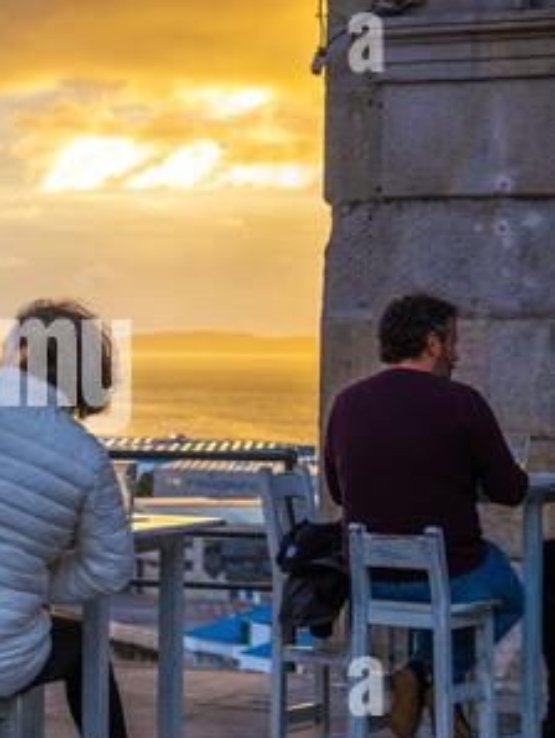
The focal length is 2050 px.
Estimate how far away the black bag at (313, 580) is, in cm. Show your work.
Endpoints: (310, 520), (317, 637)
Actual size ≈ 32.0 cm
Apparent size = √((317 - 310)² + (637 - 520)²) = 117 px
Depth = focal length × actual size / apparent size = 2050 × 32.0 / 117 = 560.7 cm
